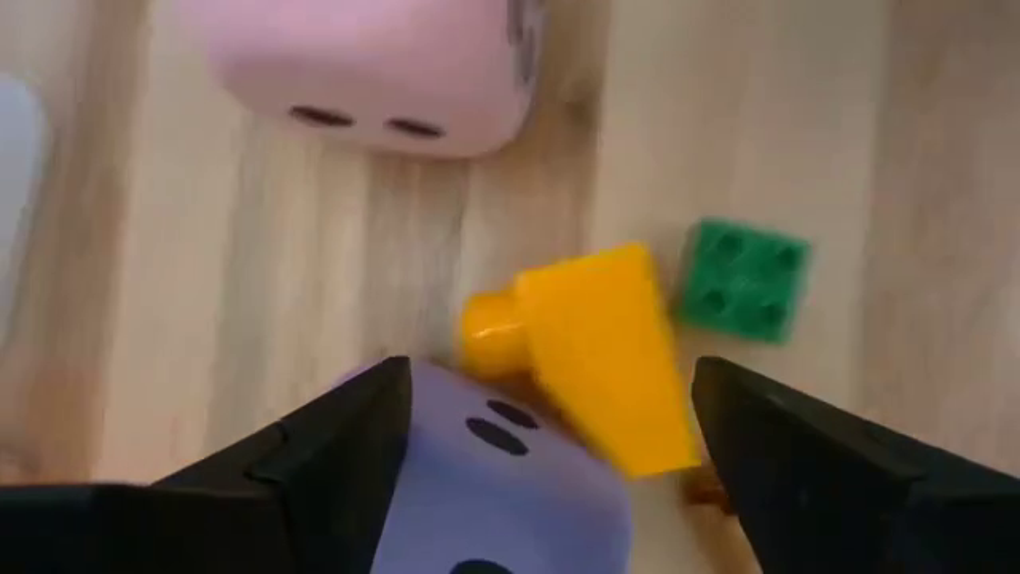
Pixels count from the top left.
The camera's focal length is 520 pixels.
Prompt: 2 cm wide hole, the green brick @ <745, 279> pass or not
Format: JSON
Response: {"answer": false}

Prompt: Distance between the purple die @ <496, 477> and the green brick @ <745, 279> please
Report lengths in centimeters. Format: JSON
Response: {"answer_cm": 9.3}

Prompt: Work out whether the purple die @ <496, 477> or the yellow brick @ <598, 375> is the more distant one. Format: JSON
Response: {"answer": "yellow brick"}

